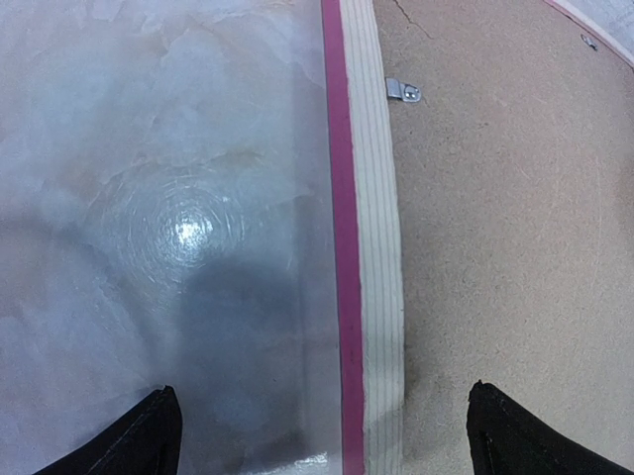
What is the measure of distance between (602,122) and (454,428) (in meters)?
0.21

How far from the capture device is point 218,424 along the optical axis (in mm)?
100

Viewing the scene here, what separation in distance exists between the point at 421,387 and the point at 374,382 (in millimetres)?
25

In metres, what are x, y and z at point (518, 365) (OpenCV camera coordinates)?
(0.085, 0.054, 0.124)

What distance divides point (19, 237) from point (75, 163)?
0.106 feet

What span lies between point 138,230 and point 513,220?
0.14m

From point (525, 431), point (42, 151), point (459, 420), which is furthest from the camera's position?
point (459, 420)

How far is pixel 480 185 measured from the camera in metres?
0.13

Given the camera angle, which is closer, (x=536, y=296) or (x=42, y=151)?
(x=42, y=151)

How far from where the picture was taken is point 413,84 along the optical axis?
12.3cm

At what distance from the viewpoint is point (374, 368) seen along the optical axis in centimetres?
9.8

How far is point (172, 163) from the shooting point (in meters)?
0.10

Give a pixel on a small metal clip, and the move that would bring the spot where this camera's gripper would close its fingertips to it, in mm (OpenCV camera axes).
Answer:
(403, 89), offset (31, -106, 26)

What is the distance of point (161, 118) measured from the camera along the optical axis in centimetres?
10.5

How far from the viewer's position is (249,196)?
0.11 metres

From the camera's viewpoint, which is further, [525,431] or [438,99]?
[438,99]

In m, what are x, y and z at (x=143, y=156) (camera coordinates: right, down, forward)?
(-0.057, -0.026, 0.102)

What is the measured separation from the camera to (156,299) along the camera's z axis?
99 millimetres
